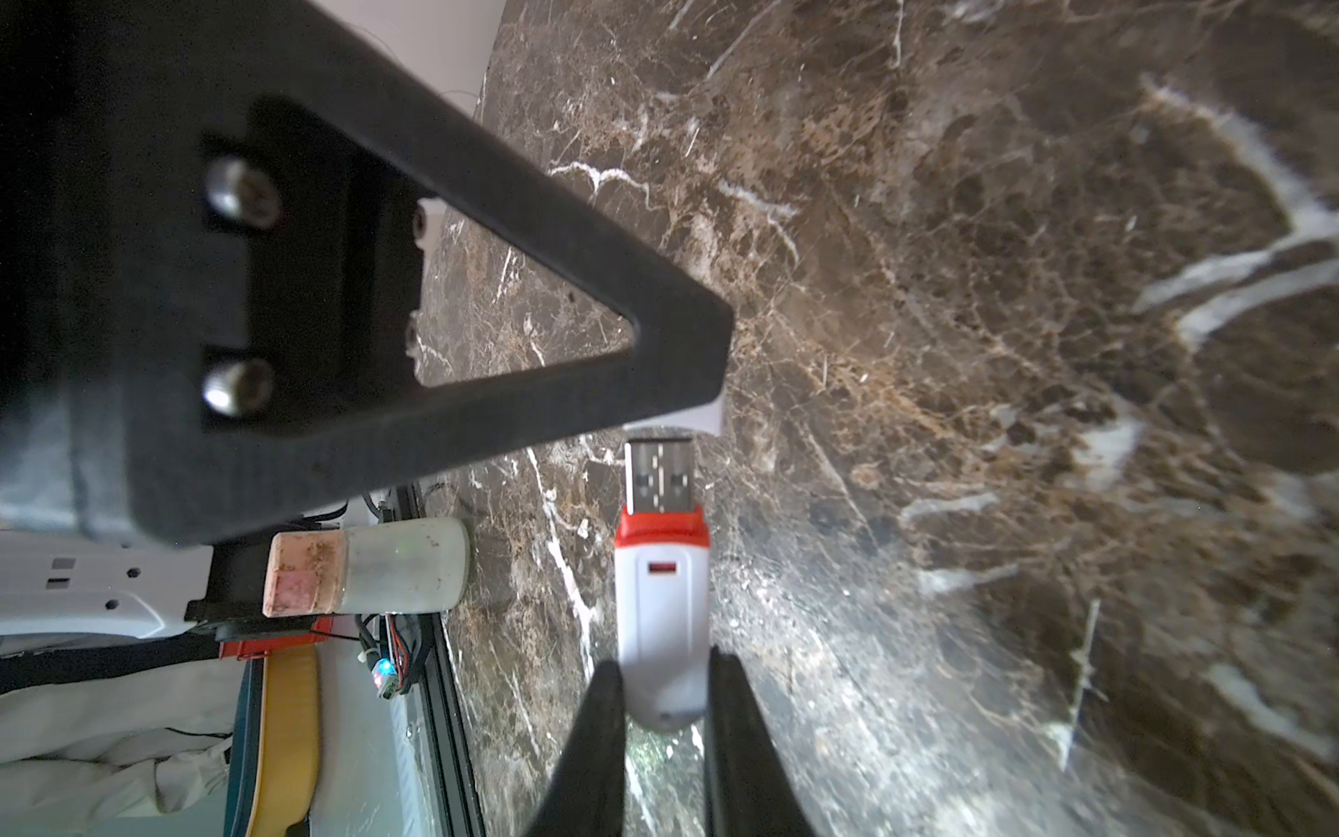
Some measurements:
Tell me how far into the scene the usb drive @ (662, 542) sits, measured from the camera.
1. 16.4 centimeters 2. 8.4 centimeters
2. 8.4 centimeters
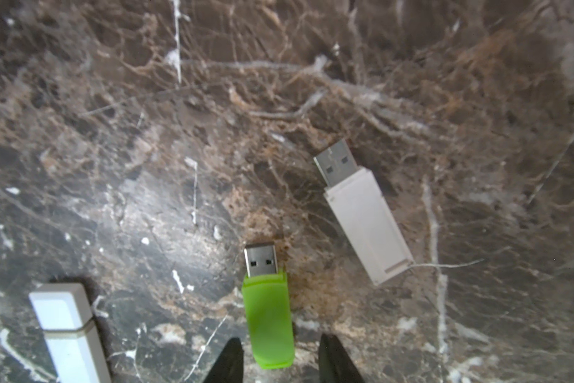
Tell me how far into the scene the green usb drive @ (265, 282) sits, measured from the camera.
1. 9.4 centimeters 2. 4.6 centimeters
1. 9.4 centimeters
